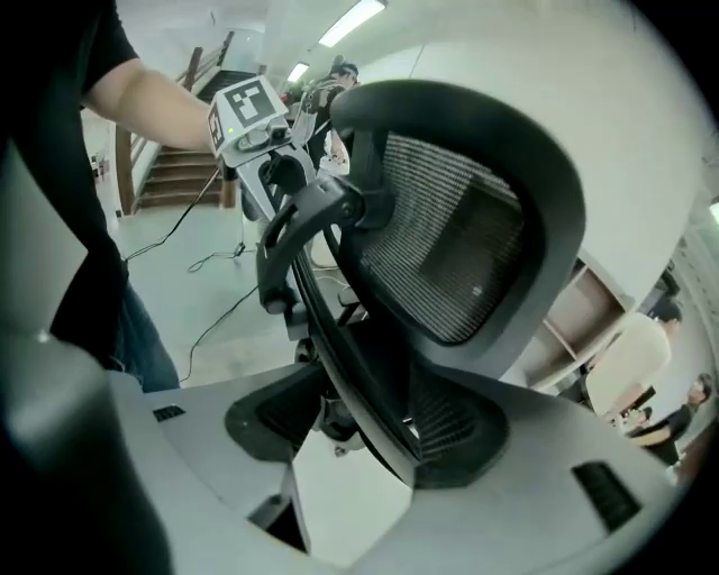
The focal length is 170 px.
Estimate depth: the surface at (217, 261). 106.1 cm
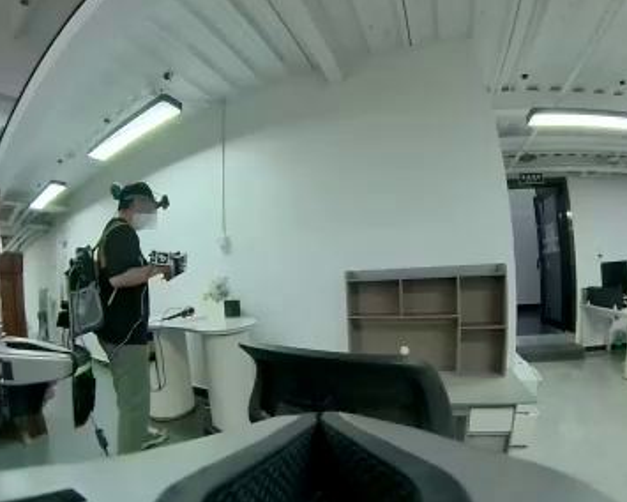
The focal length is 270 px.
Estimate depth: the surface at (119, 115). 225.4 cm
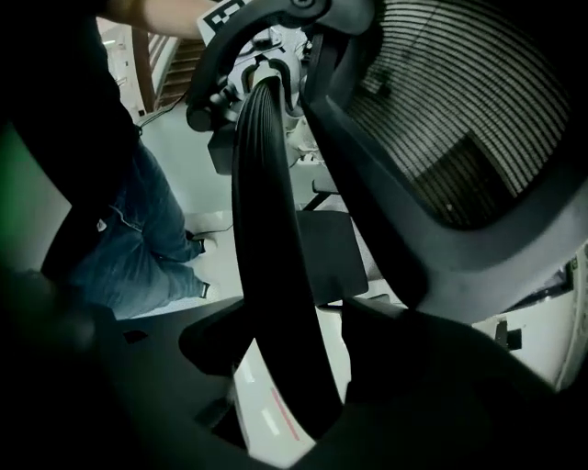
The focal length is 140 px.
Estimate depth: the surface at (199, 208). 103.9 cm
